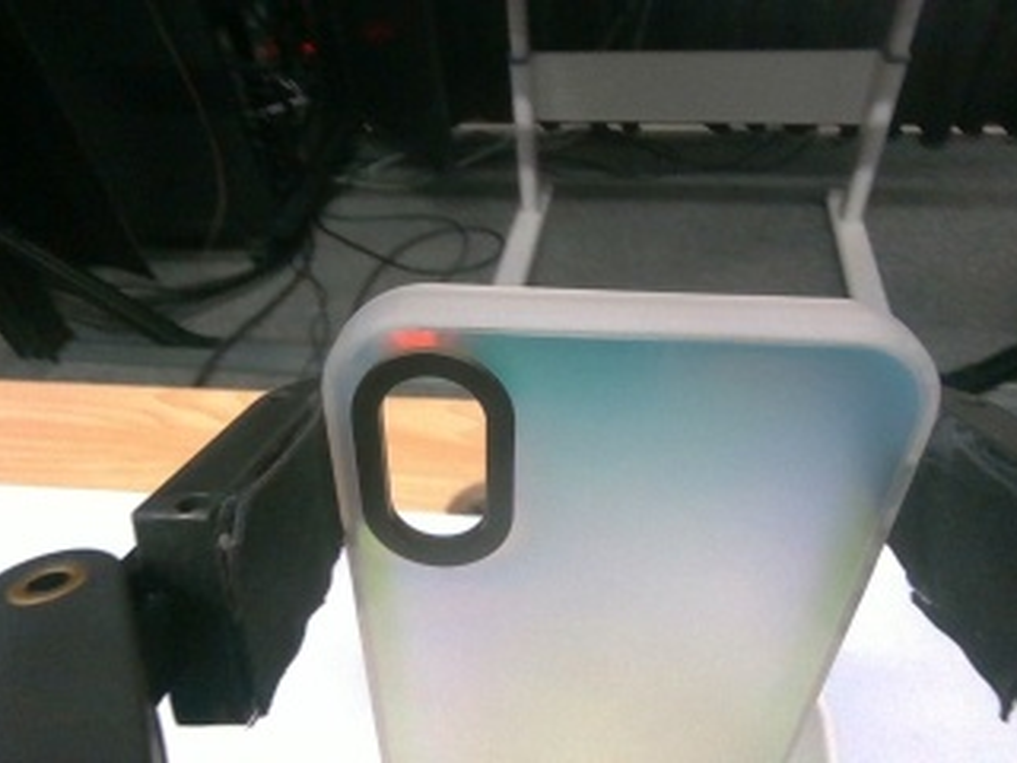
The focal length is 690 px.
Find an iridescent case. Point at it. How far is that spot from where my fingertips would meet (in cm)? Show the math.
Where the fingertips would meet: pixel (596, 420), depth ≈ 11.2 cm
Iridescent case: pixel (611, 627), depth ≈ 9.1 cm
Forward = object depth - fingertip depth = 9.1 - 11.2 = -2.1 cm
Right of the fingertips ≈ 0.0 cm
Down from the fingertips ≈ 2.6 cm
Total distance = √(forward² + right² + down²) = √((-2.1)² + 0.0² + 2.6²) = 3.3 cm
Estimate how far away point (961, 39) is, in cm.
175.1
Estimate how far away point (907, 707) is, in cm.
26.6
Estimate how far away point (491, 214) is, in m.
1.781
